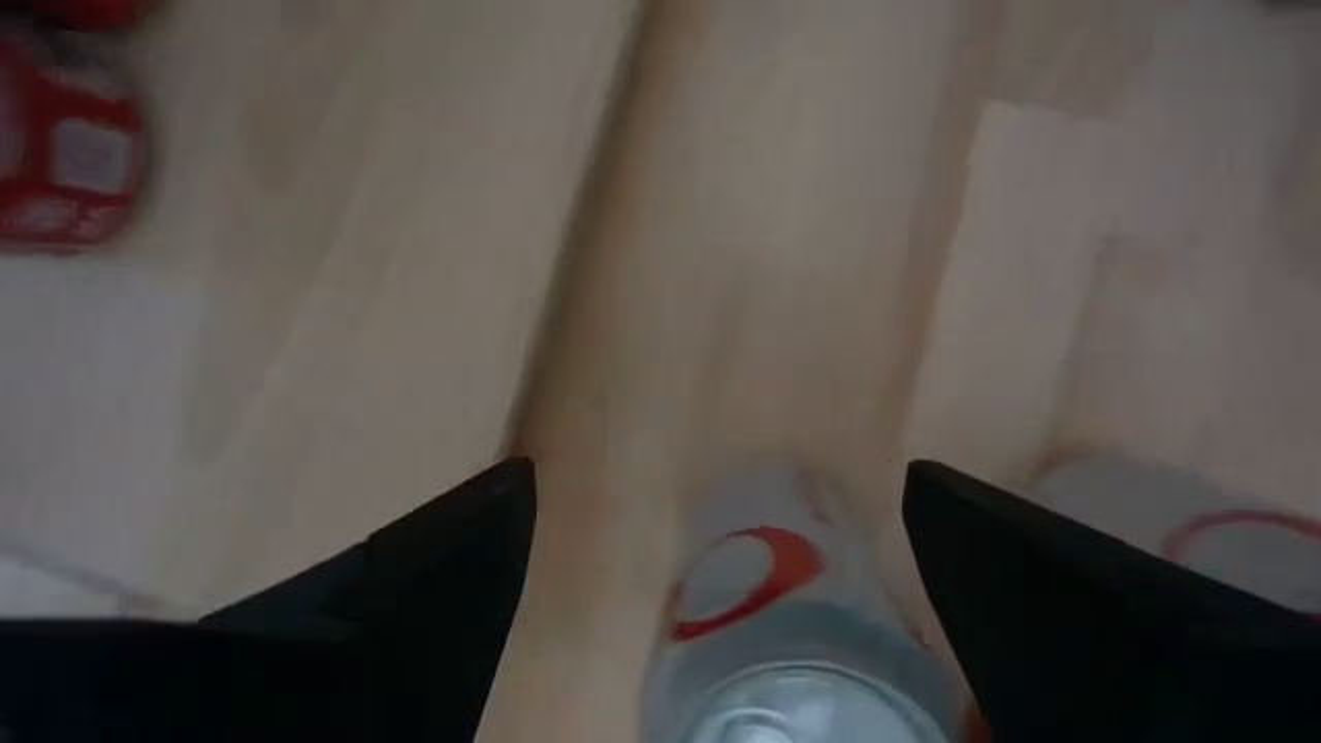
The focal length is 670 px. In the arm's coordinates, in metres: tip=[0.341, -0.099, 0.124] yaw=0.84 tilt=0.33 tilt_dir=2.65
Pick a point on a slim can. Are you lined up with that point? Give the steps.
Slim can: pixel (791, 663)
Going straight down, the gripper lands at: (724, 419)
Error right in the image ≈ 0.012 m
Error up in the image ≈ -0.034 m
Image right, in the arm's axes = (cos(yaw), sin(yaw)) = (cos(0.84), sin(0.84)) = (0.667, 0.745)
Image up, in the arm's axes = (-sin(yaw), cos(yaw)) = (-0.745, 0.667)
Move = error right · image right + error up · image up = 0.012 · (0.667, 0.745) + (-0.034) · (-0.745, 0.667) = (0.033, -0.014) m
Target = tip + move = (0.341, -0.099) + (0.033, -0.014) = (0.374, -0.113) m
Length of the move = √(0.033² + (-0.014)²) = 0.036 m
Lined up (within 0.02 m)? 0.036 ≥ 0.02, so no
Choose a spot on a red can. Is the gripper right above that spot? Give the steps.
Red can: pixel (71, 114)
Going straight down, the gripper lands at: (724, 419)
Error right in the image ≈ -0.170 m
Error up in the image ≈ 0.086 m
Image right, in the arm's axes = (cos(yaw), sin(yaw)) = (cos(0.84), sin(0.84)) = (0.667, 0.745)
Image up, in the arm's axes = (-sin(yaw), cos(yaw)) = (-0.745, 0.667)
Move = error right · image right + error up · image up = -0.170 · (0.667, 0.745) + 0.086 · (-0.745, 0.667) = (-0.177, -0.069) m
Target = tip + move = (0.341, -0.099) + (-0.177, -0.069) = (0.164, -0.168) m
Length of the move = √((-0.177)² + (-0.069)²) = 0.190 m
Lined up (within 0.02 m)? 0.190 ≥ 0.02, so no
